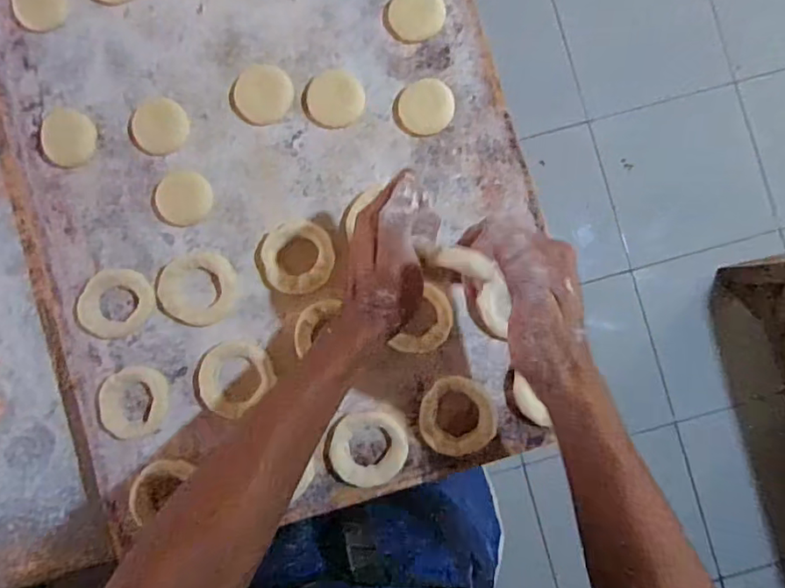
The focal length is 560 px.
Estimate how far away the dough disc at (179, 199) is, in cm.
47.8
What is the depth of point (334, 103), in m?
0.475
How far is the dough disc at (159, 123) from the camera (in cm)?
48.0
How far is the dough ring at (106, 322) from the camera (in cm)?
46.9
